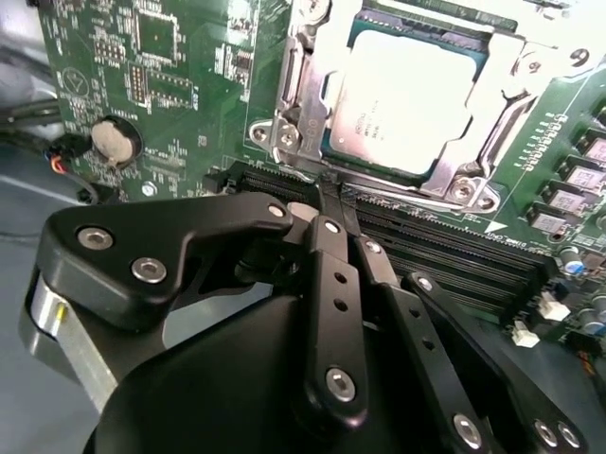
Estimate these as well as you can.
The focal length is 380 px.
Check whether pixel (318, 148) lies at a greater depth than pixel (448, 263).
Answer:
No
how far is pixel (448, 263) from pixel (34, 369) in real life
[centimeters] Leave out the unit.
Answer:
16.7
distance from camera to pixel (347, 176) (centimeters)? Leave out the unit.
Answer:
15.5
